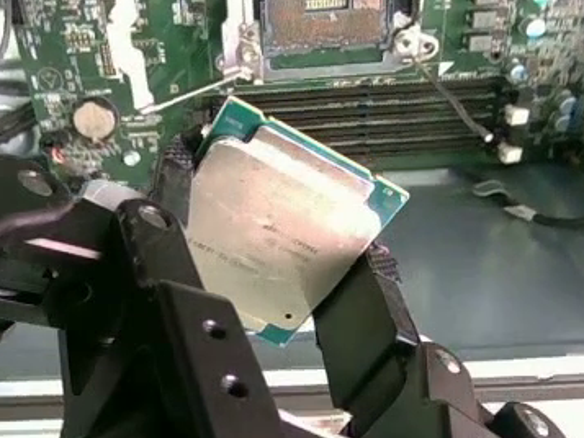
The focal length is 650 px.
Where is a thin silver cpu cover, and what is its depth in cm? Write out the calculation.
Pixel: (285, 211)
Endpoints: (194, 186), (345, 271)
Size in the image = √((345 − 194)² + (271 − 186)²) = 173 px
Real size ≈ 4.1 cm
Depth = focal length × real size ÷ size in the image = 650 × 4.1 ÷ 173 = 15.4 cm
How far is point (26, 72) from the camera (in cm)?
30.9
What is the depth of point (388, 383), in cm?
12.7
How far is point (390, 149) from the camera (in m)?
0.326
